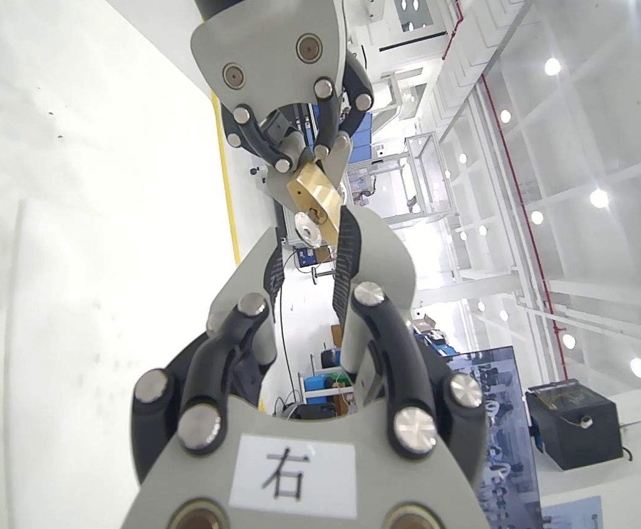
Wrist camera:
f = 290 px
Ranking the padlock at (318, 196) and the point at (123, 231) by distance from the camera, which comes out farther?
the point at (123, 231)
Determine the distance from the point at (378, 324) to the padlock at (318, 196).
0.08 metres
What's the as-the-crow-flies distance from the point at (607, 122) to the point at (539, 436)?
3.67 metres
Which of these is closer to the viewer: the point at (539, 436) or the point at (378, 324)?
the point at (378, 324)
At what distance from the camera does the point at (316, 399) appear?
3.21 metres
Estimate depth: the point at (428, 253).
6.90 metres
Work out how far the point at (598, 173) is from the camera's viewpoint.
3.65 metres
